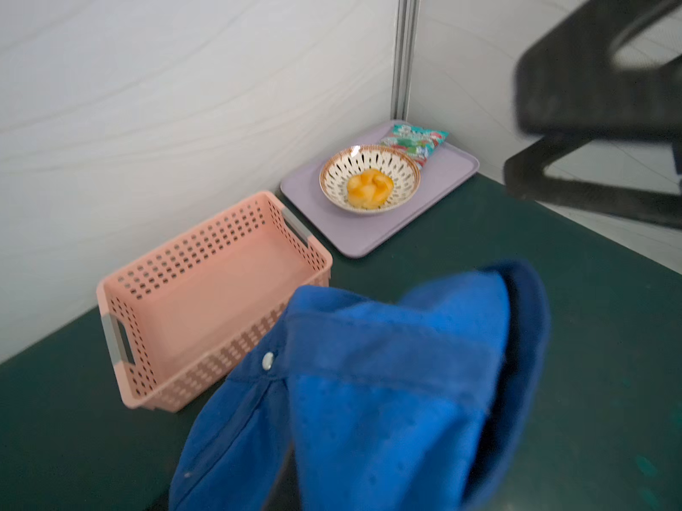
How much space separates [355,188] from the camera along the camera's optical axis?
0.548 metres

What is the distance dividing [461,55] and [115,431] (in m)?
0.817

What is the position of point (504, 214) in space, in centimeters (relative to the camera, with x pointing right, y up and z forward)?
(30.6, 7.2, 54.5)

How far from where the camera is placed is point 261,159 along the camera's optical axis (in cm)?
56.2

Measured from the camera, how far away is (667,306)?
428mm

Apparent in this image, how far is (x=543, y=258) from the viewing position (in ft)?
1.597

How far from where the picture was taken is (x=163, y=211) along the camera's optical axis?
48.7 centimetres

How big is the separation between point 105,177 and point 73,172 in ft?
0.118

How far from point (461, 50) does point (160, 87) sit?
54.5 centimetres

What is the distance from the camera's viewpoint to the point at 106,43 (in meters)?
0.330

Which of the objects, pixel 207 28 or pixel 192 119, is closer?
pixel 207 28

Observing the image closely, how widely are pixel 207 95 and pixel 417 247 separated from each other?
0.415m

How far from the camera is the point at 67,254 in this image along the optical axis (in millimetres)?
418

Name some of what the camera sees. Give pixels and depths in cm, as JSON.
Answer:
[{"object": "patterned bowl", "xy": [337, 178], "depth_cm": 60.4}]

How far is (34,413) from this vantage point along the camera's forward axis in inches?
15.17

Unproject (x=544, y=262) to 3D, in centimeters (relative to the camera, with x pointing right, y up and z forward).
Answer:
(33.3, -1.0, 48.2)

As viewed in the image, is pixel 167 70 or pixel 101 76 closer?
pixel 101 76

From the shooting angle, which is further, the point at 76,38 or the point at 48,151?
the point at 48,151
